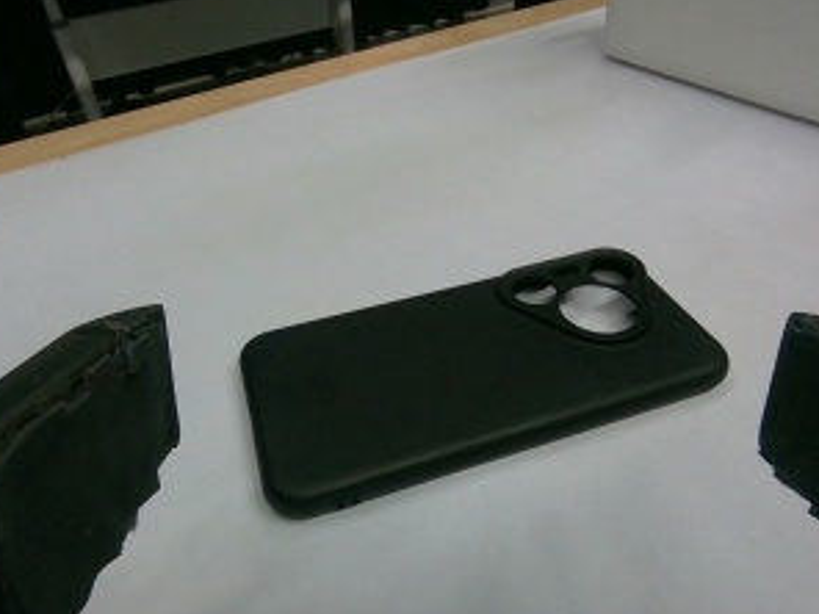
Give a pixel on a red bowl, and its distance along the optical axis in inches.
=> This photo doesn't show any red bowl.
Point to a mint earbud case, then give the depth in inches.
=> I can't answer that: there isn't a mint earbud case in the photo.
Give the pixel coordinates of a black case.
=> (477,374)
